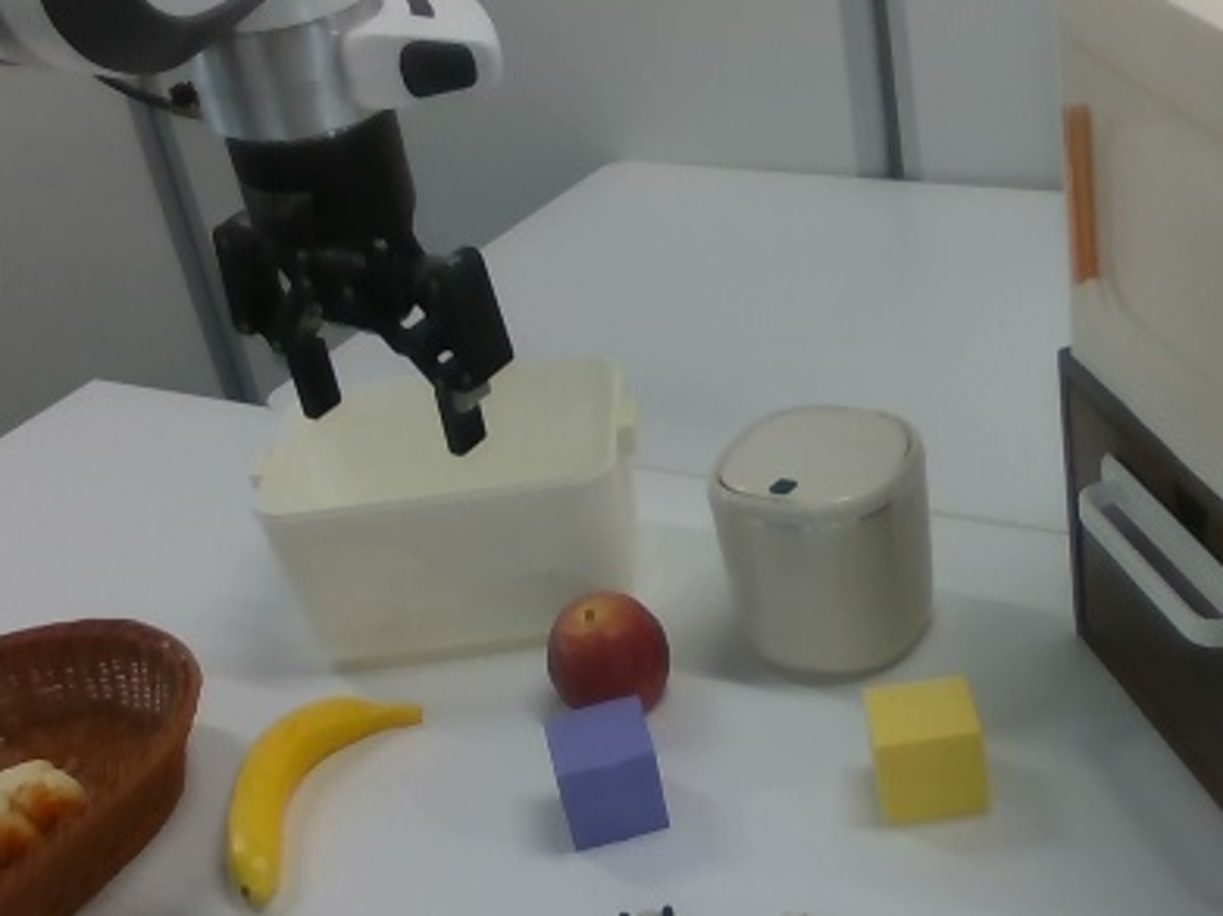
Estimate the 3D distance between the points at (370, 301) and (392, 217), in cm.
4.2
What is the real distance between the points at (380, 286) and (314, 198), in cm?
5.5
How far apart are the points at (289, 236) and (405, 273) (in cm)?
5.2
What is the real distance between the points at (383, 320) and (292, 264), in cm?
5.7
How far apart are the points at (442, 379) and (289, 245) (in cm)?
9.0
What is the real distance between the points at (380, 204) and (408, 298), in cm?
4.7
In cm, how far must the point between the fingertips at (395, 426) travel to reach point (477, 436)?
5.7
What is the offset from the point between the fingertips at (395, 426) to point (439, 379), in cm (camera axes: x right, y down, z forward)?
3.3, -1.6, -5.7
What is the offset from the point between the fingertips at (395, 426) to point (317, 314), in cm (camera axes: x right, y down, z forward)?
-2.8, -5.0, -4.0
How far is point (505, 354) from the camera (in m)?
0.88
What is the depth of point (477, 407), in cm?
90.0
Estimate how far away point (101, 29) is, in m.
0.69
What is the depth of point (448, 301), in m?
0.85
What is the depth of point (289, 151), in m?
0.82
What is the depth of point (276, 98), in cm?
78.8
